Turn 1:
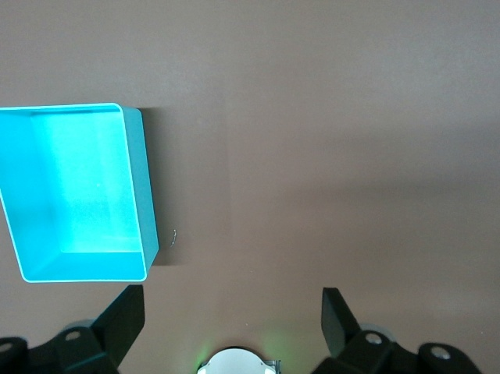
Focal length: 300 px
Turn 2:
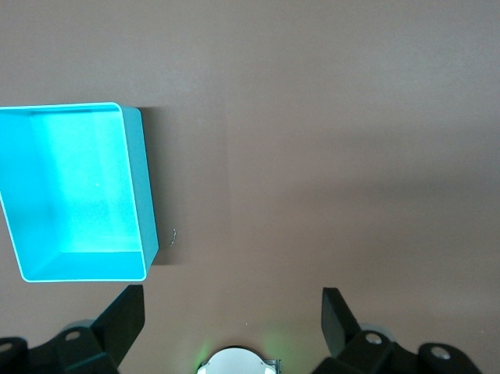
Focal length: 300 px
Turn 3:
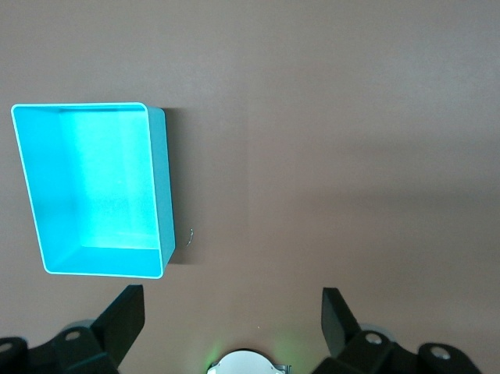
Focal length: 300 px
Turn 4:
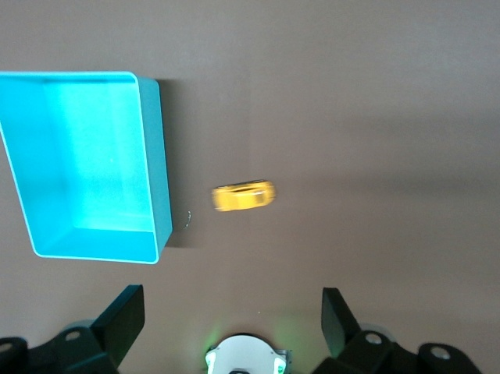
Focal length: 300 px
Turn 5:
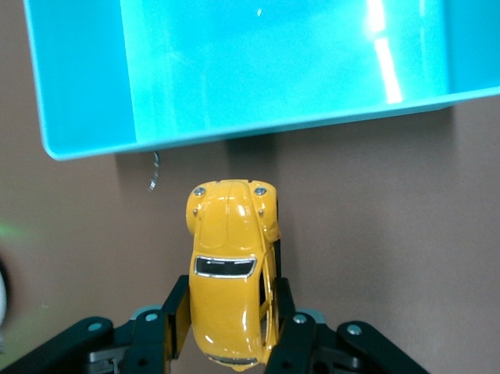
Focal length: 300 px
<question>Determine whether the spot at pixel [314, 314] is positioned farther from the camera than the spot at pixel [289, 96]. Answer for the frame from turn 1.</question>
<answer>Yes.</answer>
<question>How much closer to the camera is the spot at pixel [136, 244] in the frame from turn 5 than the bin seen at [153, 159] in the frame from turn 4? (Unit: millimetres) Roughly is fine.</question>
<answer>160 millimetres.</answer>
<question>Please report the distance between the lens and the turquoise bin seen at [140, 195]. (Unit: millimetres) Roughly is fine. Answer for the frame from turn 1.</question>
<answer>559 millimetres.</answer>
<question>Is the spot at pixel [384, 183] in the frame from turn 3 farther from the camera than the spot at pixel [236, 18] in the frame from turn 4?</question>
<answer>Yes.</answer>
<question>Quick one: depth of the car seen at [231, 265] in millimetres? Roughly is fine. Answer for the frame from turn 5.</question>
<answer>143 millimetres.</answer>
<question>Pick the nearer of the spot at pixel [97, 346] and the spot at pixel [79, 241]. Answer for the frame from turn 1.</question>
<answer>The spot at pixel [97, 346].</answer>
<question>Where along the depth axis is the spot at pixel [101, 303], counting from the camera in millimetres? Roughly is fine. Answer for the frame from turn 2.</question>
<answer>695 millimetres.</answer>
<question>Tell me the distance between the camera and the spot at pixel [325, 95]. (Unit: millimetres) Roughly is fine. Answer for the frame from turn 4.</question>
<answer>508 millimetres.</answer>
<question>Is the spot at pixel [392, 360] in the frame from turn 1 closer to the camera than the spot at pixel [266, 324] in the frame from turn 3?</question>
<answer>Yes.</answer>
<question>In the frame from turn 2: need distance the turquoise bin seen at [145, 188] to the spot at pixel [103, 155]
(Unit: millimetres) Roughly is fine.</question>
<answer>112 millimetres.</answer>
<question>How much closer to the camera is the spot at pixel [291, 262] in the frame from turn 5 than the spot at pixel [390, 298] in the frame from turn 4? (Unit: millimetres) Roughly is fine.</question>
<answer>341 millimetres.</answer>
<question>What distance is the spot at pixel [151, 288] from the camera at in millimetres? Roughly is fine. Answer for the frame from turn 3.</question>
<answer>695 millimetres.</answer>
